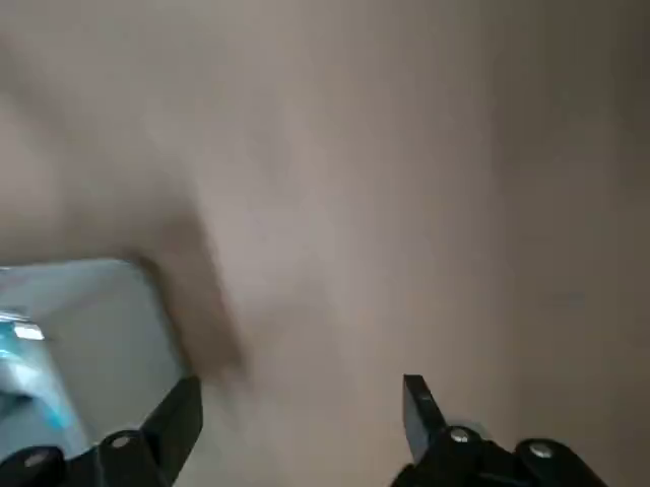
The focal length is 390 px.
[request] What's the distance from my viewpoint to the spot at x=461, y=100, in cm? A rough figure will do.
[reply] 24 centimeters
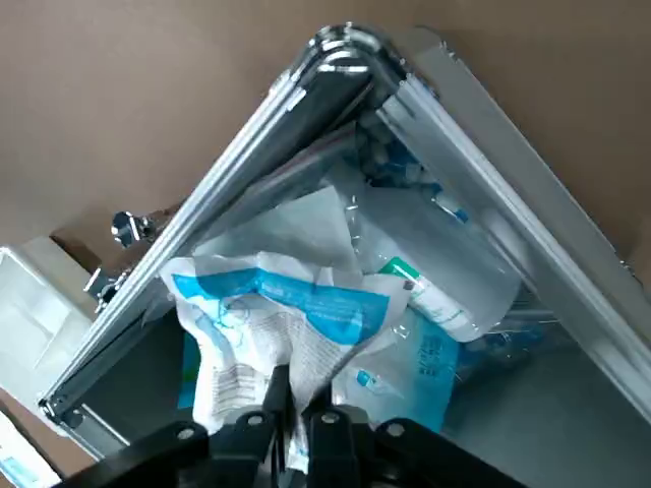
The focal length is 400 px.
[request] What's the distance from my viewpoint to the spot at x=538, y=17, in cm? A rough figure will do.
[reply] 16 centimeters
